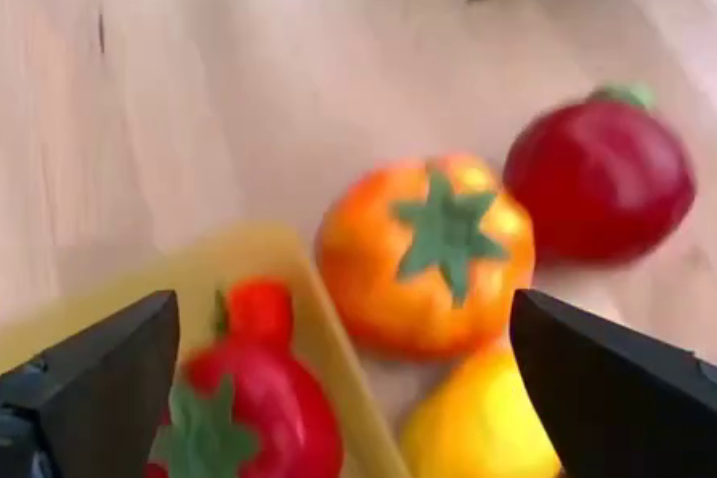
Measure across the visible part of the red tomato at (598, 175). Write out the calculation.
True span ~ 6.5 cm
Edges: (566, 106), (636, 256)
Apparent span = sqrt((636 - 566)**2 + (256 - 106)**2) = 166 px
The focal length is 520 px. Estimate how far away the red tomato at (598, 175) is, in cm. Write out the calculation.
Distance from the camera = focal length * true span / apparent span = 520 * 6.5 / 166 = 20.4 cm
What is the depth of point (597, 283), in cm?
23.3
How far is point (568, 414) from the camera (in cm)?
8.9
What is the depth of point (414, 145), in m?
0.262
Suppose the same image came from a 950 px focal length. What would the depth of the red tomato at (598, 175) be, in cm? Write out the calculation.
Distance from the camera = focal length * true span / apparent span = 950 * 6.5 / 166 = 37.2 cm
